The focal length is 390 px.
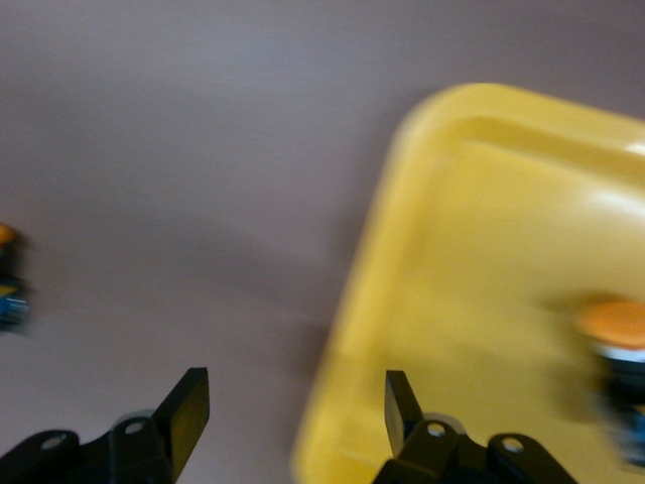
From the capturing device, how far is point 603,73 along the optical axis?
7.51 inches

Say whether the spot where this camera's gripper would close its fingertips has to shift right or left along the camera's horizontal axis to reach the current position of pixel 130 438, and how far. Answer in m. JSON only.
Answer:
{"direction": "left", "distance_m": 0.043}

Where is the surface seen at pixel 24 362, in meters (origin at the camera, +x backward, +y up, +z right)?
(-0.306, -0.094, -0.238)

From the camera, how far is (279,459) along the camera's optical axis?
0.911 ft

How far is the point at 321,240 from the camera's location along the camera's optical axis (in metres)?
0.236

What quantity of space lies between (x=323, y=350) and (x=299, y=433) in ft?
0.221

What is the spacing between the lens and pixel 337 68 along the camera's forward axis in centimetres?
21.3

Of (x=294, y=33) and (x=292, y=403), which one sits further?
(x=292, y=403)

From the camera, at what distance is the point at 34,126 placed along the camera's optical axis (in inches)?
10.12

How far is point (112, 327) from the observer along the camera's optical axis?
11.09 inches

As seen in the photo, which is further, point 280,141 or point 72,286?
point 72,286

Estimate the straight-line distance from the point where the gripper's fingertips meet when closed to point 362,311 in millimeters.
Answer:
62

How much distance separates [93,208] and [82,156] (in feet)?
0.112

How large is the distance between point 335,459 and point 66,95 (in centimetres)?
29.5

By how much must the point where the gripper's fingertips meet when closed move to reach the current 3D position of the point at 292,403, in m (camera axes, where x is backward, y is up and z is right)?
(-0.102, -0.050, -0.011)

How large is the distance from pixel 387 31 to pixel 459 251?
125 mm

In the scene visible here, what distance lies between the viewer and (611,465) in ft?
0.761

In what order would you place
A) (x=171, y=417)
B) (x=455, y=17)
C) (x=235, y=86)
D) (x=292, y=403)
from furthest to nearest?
(x=292, y=403) → (x=235, y=86) → (x=455, y=17) → (x=171, y=417)

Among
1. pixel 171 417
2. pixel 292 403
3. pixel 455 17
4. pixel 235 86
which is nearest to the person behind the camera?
pixel 171 417

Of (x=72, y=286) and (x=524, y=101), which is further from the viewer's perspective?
(x=72, y=286)

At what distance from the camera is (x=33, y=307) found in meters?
0.292

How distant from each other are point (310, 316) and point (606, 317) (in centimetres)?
16.2

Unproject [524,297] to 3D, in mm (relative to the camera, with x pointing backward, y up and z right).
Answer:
(-220, -31, 113)

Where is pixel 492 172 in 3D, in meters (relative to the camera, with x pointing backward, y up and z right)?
(-0.209, 0.038, 0.090)

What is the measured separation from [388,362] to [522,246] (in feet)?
0.343

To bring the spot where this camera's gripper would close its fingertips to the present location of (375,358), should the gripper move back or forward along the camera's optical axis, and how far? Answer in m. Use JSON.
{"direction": "forward", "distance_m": 0.080}

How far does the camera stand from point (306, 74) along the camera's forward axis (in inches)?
8.55
